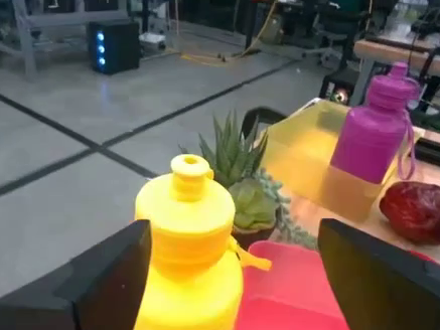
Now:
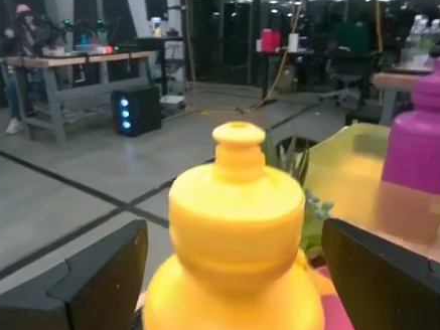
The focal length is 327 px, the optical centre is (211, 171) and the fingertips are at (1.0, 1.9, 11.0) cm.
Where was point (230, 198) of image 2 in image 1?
[179, 212]
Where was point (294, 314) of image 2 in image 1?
[221, 290]
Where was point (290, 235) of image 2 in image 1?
[221, 240]
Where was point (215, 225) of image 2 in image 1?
[168, 234]
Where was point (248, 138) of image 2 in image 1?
[197, 172]
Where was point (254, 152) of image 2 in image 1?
[200, 181]
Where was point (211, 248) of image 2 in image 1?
[165, 248]
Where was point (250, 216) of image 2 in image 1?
[193, 230]
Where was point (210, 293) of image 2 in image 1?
[162, 274]
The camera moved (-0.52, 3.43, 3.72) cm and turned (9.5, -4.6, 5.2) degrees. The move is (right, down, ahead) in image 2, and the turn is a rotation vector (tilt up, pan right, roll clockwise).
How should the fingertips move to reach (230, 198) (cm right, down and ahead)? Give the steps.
Match in image 1: (179, 212)
Lens distortion: small
With the camera's turn undone = (179, 212) rotated by (-9.5, 4.6, -5.2) degrees = (211, 270)
Shift in y = 270 - 198 = 72 px
Pixels from centre = 270 - 171 = 99 px
Depth = (focal length * move down - pixels from centre * move ahead) / shift = (327 * 3.43 - 99 * 3.72) / 72 = (1121.61 - 368.28) / 72 = 753.33 / 72 = 10.5 cm
Right of the camera = (x - centre x) * depth / focal length = (230 - 211) * 10.5 / 327 = 0.6 cm
Down from the camera = (y - centre y) * depth / focal length = (198 - 171) * 10.5 / 327 = 0.9 cm
Offset = (right, down, depth) - fingertips = (0.6, 0.9, 10.5) - (1.0, 1.9, 11.0) = (-0.4, -1.0, -0.5) cm
Between the fingers? maybe
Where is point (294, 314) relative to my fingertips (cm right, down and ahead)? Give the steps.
Match in image 1: (221, 290)
Lens distortion: small
With the camera's turn undone = (221, 290) rotated by (-9.5, 4.6, -5.2) degrees = (264, 354)
Shift in y = 354 - 314 = 40 px
Pixels from centre = 354 - 171 = 183 px
Depth = (focal length * move down - pixels from centre * move ahead) / shift = (327 * 3.43 - 183 * 3.72) / 40 = (1121.61 - 680.76) / 40 = 440.85 / 40 = 11.0 cm
Right of the camera = (x - centre x) * depth / focal length = (294 - 211) * 11.0 / 327 = 2.8 cm
Down from the camera = (y - centre y) * depth / focal length = (314 - 171) * 11.0 / 327 = 4.8 cm
Offset = (right, down, depth) - fingertips = (2.8, 4.8, 11.0) - (1.0, 1.9, 11.0) = (1.8, 2.9, 0.0) cm
Between the fingers? no
